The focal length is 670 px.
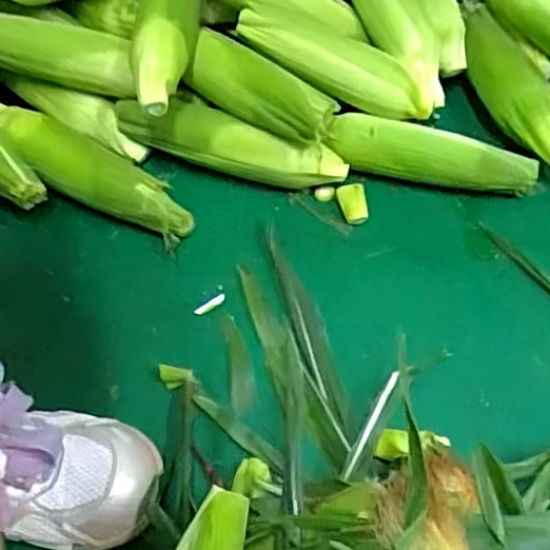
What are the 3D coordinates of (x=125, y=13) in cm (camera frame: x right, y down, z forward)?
(-14.5, -25.5, 65.8)

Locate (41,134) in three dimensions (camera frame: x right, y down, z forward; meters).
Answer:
(-0.219, -0.133, 0.641)

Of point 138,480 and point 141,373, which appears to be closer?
point 138,480

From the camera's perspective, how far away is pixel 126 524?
467 millimetres

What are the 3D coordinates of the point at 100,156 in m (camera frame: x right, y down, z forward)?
(-0.163, -0.111, 0.633)

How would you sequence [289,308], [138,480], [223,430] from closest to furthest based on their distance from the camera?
[138,480]
[223,430]
[289,308]

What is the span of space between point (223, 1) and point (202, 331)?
0.319 m

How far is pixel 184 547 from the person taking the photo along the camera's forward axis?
1.343 ft

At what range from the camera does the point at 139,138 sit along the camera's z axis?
66.4 centimetres

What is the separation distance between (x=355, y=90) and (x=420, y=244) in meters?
0.159

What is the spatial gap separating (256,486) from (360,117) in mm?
356

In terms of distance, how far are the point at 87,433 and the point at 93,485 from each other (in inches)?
1.58

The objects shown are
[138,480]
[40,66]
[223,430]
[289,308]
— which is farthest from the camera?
[40,66]

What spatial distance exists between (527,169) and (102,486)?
46.2cm

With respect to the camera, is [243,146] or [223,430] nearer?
[223,430]

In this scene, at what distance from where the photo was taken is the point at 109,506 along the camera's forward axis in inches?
18.23

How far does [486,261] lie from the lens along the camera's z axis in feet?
1.983

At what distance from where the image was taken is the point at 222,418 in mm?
528

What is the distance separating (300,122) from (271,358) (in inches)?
8.22

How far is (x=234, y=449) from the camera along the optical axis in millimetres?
519

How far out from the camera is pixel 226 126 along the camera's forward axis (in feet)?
2.036

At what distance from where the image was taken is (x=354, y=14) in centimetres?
66.8

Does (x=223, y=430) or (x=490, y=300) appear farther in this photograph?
(x=490, y=300)
